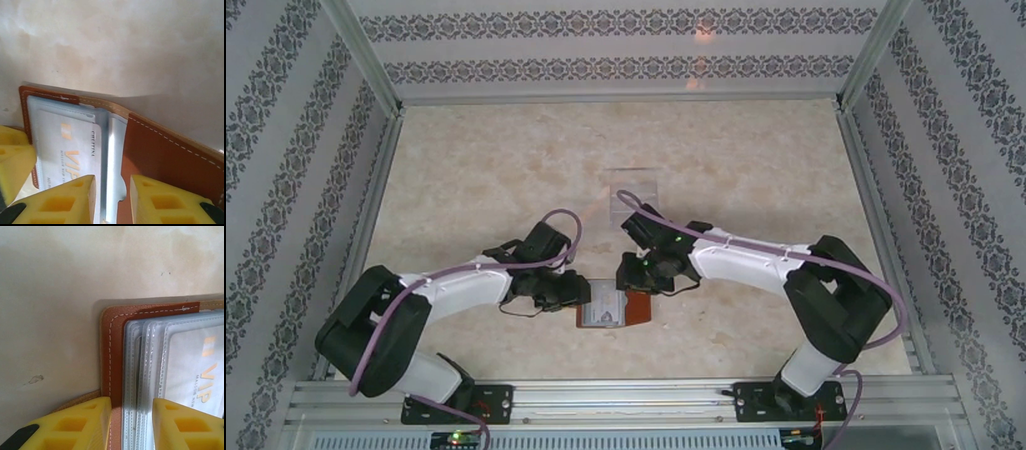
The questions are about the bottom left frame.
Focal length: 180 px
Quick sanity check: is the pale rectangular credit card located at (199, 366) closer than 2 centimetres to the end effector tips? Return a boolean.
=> false
